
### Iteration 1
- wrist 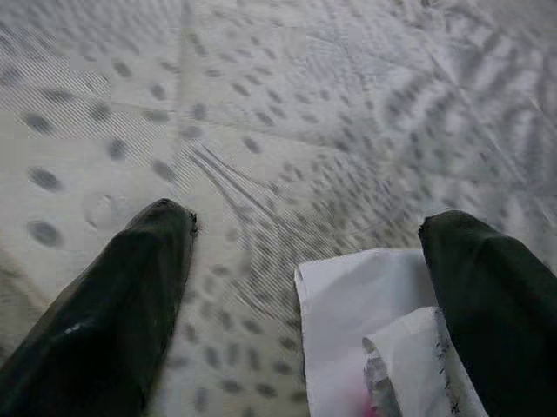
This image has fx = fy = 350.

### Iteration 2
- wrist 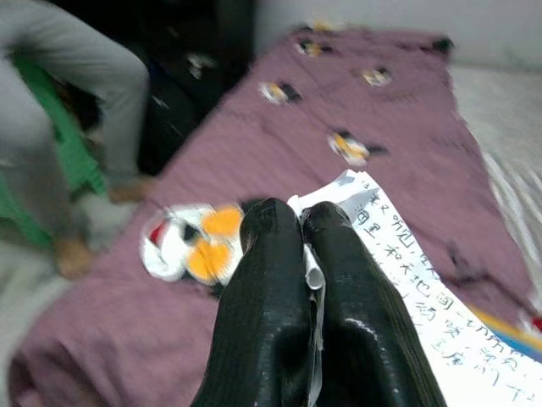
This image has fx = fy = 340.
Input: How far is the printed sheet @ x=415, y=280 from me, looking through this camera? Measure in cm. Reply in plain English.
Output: It's roughly 11.2 centimeters from the lens.
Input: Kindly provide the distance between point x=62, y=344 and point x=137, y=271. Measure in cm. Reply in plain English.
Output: Roughly 11.8 centimeters.
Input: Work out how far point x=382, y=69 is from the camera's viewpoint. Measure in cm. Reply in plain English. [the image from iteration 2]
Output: Looks like 110.8 centimeters.
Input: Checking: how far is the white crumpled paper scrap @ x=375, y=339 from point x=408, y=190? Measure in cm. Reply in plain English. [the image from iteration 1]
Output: Around 8.2 centimeters, point to point.
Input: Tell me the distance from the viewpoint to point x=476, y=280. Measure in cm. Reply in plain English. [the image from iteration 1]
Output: Estimated at 7.3 centimeters.
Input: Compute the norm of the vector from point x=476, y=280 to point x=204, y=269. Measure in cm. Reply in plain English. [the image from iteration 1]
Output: The distance is about 6.4 centimeters.
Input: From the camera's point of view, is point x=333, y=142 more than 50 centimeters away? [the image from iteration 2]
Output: yes
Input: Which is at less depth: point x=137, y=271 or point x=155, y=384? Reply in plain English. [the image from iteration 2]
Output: Point x=155, y=384, it seems.
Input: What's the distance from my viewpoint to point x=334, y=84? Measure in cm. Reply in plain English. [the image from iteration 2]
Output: About 100.8 centimeters from the camera.
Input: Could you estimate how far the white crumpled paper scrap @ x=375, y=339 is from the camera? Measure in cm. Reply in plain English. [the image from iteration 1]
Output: The depth is 8.9 centimeters.
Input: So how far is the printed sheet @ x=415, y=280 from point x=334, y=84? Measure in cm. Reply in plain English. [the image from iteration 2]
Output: Close to 97.8 centimeters.
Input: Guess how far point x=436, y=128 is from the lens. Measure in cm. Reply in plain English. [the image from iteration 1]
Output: 20.3 centimeters from the camera.
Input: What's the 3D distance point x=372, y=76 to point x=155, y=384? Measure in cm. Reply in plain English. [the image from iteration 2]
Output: The distance is about 100.9 centimeters.
